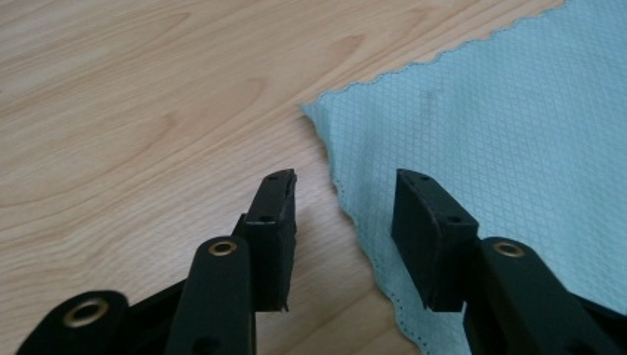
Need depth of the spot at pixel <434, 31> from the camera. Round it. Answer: About 15 centimeters.
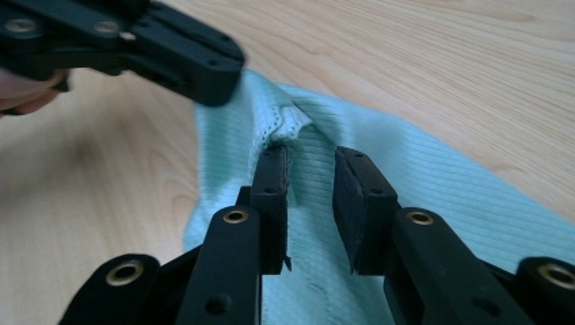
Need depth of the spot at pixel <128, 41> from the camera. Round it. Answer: About 11 centimeters.
